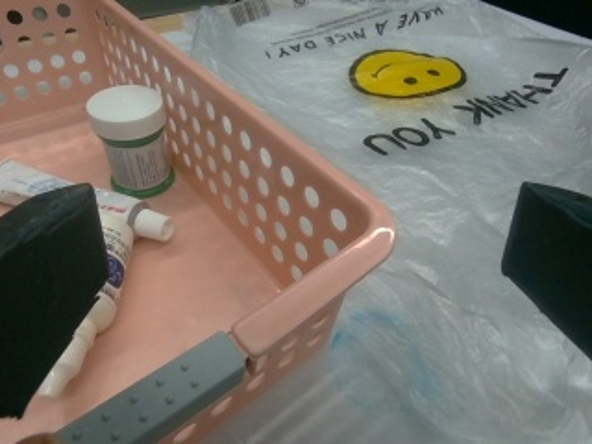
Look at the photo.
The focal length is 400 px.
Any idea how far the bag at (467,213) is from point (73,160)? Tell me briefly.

About 260 mm apart.

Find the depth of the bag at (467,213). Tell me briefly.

Maybe 256 mm.

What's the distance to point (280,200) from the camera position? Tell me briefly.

Around 174 mm.

